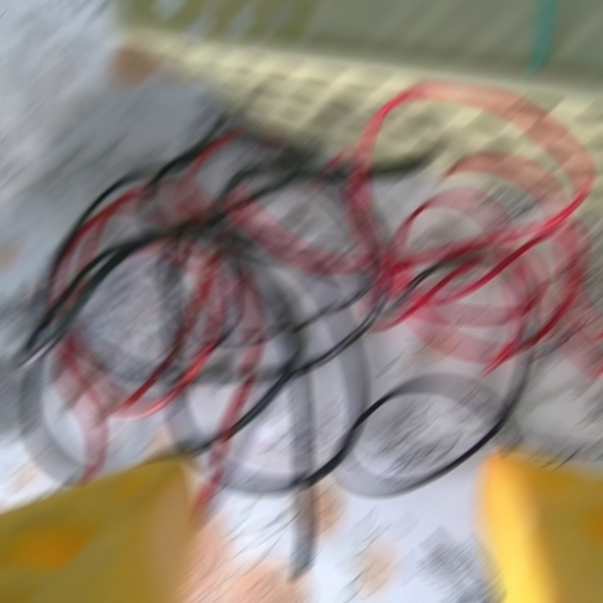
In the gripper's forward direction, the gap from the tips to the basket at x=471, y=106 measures 7.5 centimeters.
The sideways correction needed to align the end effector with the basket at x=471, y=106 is 3.5 centimeters to the right.
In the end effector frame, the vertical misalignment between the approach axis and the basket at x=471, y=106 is 5.0 centimeters up.
